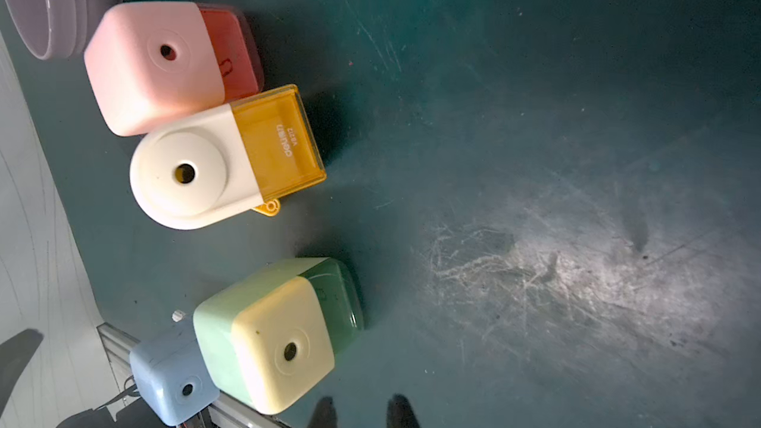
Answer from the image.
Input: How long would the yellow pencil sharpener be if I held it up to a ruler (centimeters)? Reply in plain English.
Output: It's 8.4cm long.
